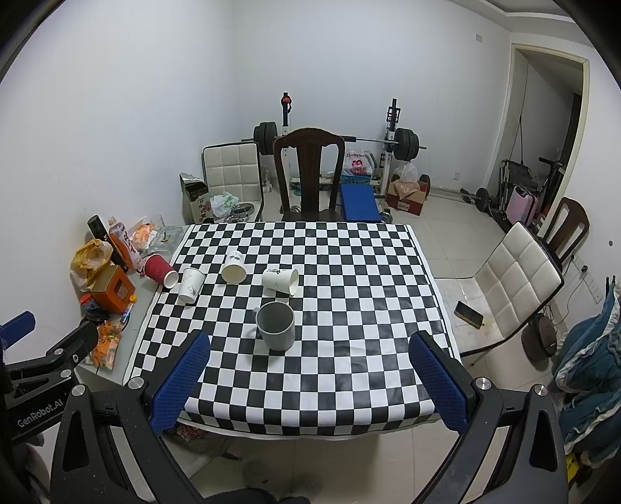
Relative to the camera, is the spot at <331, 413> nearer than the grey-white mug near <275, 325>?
Yes
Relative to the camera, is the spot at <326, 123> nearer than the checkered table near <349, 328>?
No
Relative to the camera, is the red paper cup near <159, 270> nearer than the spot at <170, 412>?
No
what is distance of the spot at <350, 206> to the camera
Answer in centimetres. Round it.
Around 188 centimetres.
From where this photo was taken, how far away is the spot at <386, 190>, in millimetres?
Roughly 2274 millimetres from the viewpoint.
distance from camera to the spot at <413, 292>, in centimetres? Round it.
The spot at <413, 292> sits about 64 centimetres away.
